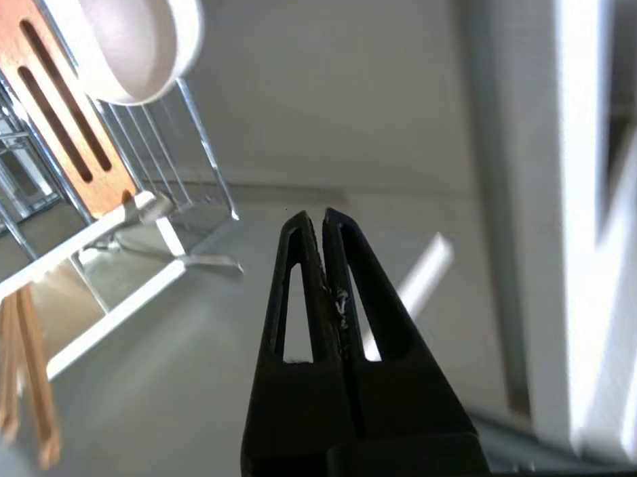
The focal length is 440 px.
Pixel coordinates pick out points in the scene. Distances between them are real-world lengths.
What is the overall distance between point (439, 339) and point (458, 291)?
0.108m

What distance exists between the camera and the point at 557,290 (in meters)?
0.368

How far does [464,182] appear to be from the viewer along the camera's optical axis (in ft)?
1.338

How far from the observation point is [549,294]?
379mm

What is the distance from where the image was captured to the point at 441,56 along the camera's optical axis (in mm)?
349

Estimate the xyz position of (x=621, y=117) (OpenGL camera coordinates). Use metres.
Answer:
(0.450, 0.180, -0.687)

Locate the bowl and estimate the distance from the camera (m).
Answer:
[138,43], 0.357 m

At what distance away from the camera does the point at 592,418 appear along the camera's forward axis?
19.37 inches

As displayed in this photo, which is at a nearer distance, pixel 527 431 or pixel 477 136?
pixel 477 136

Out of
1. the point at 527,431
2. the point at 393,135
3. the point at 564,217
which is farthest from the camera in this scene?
the point at 527,431

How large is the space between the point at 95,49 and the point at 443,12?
0.921ft

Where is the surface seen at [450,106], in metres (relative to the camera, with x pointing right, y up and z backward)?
(0.107, 0.108, -0.370)

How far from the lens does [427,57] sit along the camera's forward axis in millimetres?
358

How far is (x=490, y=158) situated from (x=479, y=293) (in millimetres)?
171

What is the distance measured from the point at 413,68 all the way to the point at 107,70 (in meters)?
0.255

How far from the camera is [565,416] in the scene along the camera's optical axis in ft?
1.570

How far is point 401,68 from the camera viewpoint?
1.231ft
